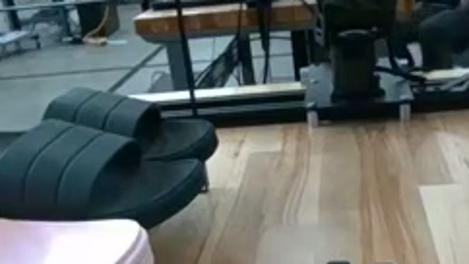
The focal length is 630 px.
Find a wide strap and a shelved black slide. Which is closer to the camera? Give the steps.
Wide strap: pixel (105, 111), depth: about 50.1 cm
Shelved black slide: pixel (70, 171), depth: about 41.0 cm
Compare the depths: 41.0 < 50.1
Closer to the camera: shelved black slide
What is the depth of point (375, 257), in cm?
46.6
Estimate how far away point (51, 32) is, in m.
5.54
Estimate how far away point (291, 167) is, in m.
0.64
